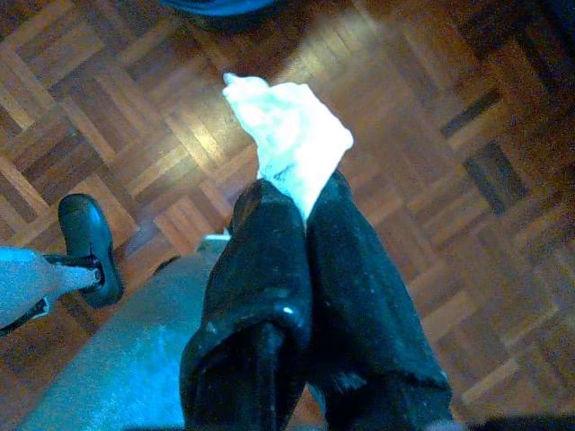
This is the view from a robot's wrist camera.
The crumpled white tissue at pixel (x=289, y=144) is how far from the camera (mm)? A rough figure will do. about 81 mm
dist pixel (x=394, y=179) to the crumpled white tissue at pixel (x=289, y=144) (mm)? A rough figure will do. about 604 mm
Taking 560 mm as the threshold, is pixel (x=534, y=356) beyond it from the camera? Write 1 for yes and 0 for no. 1
